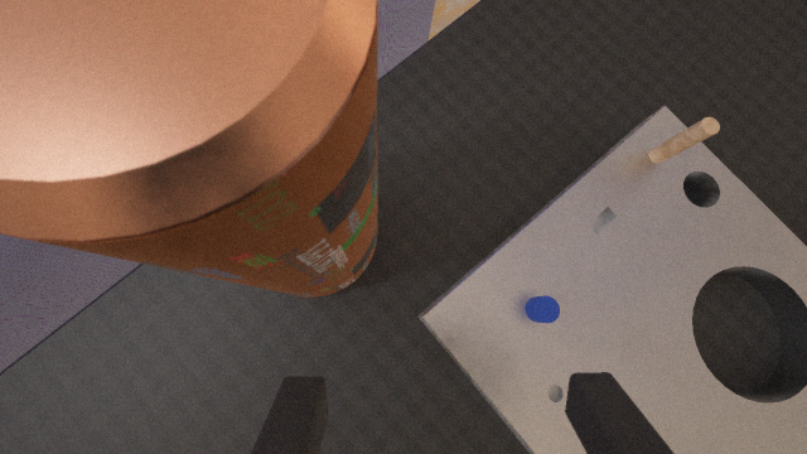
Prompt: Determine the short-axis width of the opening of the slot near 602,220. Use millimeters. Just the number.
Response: 5

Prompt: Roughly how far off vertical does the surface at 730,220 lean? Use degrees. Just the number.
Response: 90

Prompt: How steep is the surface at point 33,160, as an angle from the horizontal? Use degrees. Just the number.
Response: 0

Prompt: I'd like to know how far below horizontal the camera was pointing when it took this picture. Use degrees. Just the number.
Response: 77

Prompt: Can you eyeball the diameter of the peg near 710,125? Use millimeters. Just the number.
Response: 7

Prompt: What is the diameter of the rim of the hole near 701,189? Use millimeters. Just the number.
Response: 17

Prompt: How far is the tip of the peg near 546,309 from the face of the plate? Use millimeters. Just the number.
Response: 8

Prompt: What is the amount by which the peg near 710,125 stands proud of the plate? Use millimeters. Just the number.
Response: 28

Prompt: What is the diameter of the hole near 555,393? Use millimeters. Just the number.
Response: 6

